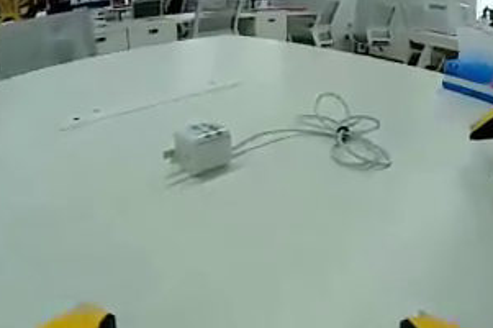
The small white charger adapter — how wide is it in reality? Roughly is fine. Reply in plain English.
The small white charger adapter: about 54mm.
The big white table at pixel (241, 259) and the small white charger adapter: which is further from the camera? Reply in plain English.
The small white charger adapter sits farther back.
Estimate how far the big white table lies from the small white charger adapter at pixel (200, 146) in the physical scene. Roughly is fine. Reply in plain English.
I get 117mm.
